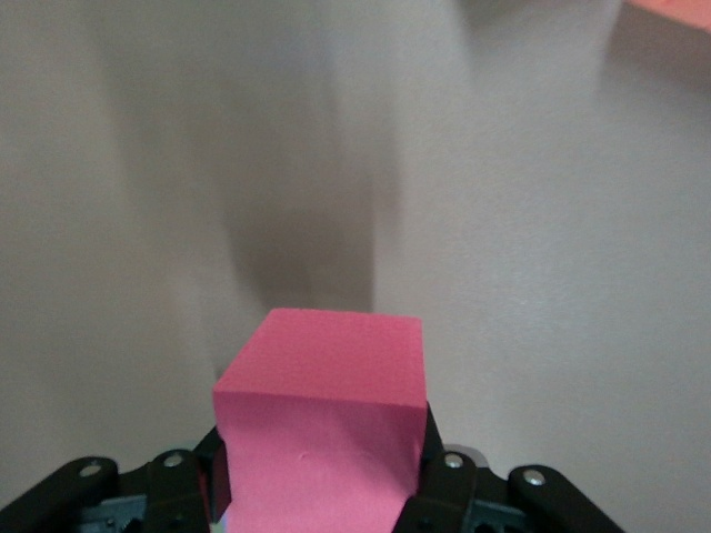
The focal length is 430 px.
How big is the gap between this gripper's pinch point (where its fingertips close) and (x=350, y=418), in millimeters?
55

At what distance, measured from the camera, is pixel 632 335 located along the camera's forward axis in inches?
9.11

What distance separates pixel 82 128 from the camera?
0.233 metres

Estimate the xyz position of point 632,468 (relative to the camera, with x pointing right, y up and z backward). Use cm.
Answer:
(16.2, -11.7, -25.3)

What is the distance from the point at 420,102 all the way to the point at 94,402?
277 mm

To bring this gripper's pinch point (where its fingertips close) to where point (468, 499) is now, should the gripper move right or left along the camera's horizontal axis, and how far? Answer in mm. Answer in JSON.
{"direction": "right", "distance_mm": 35}

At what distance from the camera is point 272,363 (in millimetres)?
131

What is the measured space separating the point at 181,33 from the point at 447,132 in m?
0.142

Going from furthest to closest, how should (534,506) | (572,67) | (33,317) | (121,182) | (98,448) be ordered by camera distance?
1. (98,448)
2. (33,317)
3. (121,182)
4. (572,67)
5. (534,506)

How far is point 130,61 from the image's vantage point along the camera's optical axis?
0.221 metres

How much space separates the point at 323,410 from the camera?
115 millimetres

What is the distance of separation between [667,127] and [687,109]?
1.0cm

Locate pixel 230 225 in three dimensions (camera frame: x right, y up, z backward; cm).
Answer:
(-7.2, 2.5, -24.0)

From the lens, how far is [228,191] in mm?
235

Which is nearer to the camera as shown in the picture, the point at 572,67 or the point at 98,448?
the point at 572,67

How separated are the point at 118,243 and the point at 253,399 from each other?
0.181 meters

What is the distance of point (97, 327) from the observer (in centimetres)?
26.7

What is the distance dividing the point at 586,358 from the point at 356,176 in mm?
161

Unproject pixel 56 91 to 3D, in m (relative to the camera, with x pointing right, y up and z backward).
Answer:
(-0.163, 0.097, -0.229)

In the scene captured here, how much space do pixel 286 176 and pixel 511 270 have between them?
0.130 m

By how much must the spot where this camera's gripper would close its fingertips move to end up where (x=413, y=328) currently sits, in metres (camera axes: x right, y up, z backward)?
(0.030, 0.042, 0.008)

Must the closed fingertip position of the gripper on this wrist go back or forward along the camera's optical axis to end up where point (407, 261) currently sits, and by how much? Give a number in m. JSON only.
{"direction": "forward", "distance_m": 0.070}

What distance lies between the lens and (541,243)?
0.732 feet

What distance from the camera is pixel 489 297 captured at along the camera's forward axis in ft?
0.769

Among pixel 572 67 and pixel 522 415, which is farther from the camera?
pixel 522 415

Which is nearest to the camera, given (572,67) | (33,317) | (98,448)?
(572,67)

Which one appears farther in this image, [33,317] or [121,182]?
[33,317]
